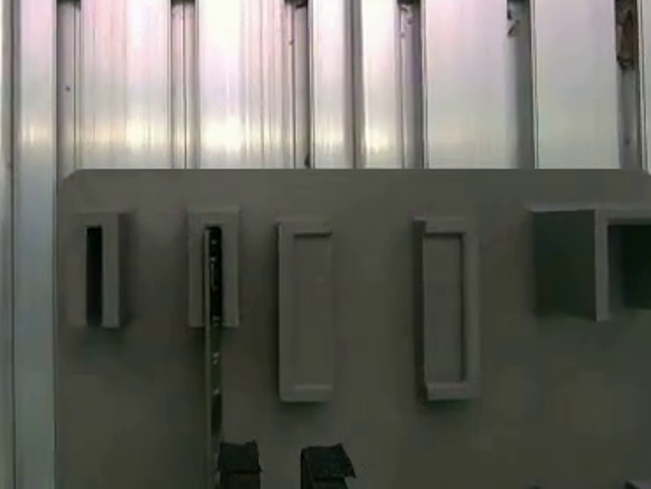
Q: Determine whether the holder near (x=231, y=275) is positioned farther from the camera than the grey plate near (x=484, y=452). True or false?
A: false
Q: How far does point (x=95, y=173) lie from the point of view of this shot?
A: ~225 mm
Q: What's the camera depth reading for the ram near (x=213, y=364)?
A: ~217 mm
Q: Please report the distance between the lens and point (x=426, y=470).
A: ~243 mm
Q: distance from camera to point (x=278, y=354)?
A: ~227 mm
